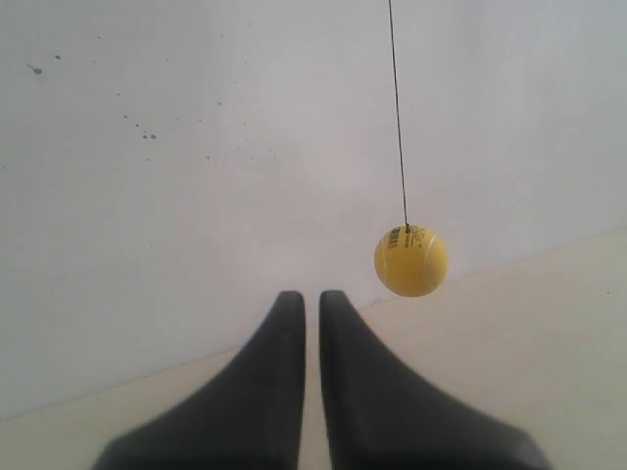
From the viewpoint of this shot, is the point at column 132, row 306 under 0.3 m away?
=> No.
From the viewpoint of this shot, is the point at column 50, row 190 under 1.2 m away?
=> Yes.
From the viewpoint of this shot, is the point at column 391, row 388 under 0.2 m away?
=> Yes.
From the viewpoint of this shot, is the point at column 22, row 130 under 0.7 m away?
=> Yes.
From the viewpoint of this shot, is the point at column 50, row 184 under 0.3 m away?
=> No.
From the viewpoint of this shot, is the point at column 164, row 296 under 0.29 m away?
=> No.
